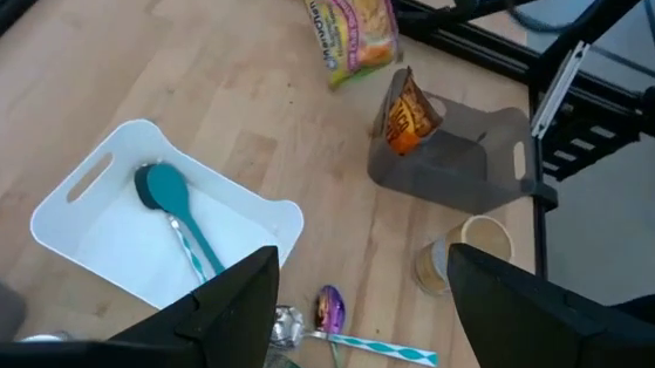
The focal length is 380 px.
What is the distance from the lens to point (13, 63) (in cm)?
43.4

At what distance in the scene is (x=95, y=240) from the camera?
0.369m

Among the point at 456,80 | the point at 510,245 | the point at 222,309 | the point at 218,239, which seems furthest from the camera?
the point at 456,80

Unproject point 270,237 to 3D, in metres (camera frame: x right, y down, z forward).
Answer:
(-0.063, 0.059, 0.419)

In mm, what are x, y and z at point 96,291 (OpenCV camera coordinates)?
(-219, 102, 355)

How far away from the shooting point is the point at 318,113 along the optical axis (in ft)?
1.704

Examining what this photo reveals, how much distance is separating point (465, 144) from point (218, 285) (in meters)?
0.544

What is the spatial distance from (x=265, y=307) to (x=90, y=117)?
43.8 centimetres

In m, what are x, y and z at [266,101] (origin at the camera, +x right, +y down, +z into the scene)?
(-0.081, -0.109, 0.506)

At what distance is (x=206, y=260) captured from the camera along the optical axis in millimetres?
385

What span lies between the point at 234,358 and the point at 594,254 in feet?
6.349

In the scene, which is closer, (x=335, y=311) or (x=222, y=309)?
(x=222, y=309)

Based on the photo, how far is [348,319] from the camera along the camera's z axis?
1.328ft

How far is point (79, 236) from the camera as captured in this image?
35.9 centimetres

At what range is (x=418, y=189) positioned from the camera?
1.566ft

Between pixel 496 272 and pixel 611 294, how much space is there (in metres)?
1.875

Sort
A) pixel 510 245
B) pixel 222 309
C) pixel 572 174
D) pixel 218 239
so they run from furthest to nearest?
1. pixel 572 174
2. pixel 218 239
3. pixel 510 245
4. pixel 222 309

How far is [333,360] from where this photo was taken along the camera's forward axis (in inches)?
15.02

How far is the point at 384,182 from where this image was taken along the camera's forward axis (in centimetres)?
48.2

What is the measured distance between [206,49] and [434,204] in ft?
1.214

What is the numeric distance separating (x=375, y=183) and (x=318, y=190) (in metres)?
0.079

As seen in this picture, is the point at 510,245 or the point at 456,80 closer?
the point at 510,245

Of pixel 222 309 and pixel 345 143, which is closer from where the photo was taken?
pixel 222 309
